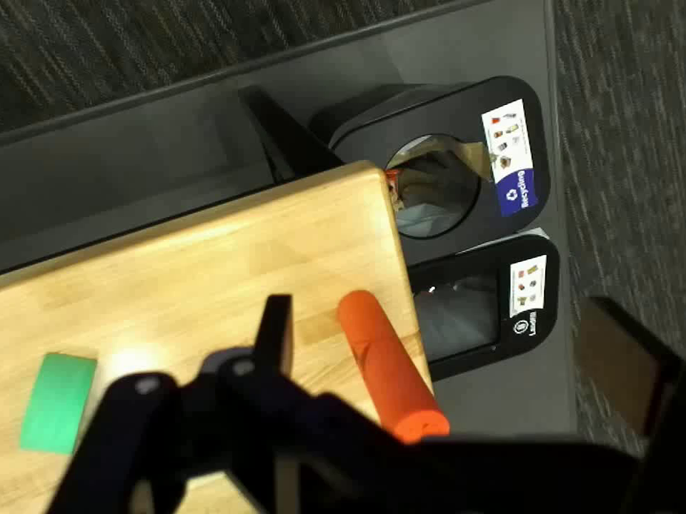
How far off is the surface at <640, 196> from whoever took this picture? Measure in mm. Approximately 1726mm
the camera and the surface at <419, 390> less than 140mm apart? No
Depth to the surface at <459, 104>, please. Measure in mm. Approximately 1006mm
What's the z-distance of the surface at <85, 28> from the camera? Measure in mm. Approximately 1140mm
